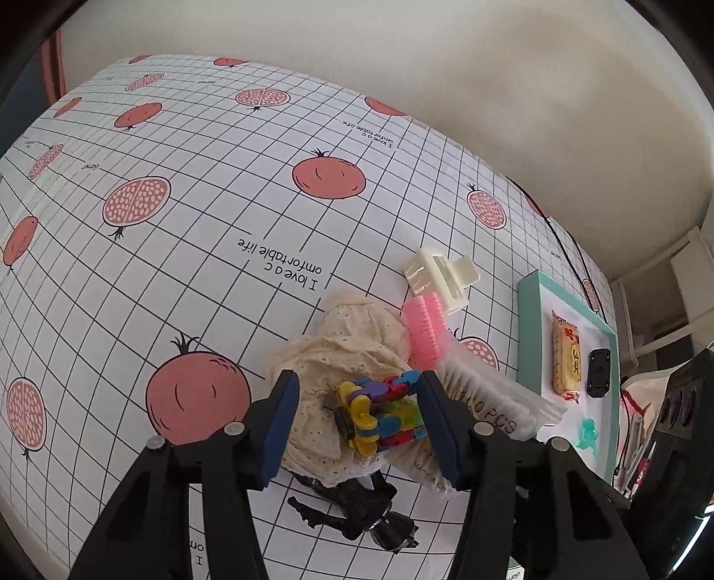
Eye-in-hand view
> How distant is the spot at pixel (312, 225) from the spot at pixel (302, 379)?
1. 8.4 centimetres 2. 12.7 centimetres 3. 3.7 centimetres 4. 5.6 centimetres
2
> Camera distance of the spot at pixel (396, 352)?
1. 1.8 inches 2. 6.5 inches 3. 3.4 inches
2
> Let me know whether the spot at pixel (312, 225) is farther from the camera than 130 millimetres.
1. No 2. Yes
2
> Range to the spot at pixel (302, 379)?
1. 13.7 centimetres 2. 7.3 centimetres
1
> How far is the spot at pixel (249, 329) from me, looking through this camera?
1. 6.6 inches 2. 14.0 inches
1
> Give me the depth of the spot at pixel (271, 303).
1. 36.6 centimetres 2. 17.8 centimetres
2
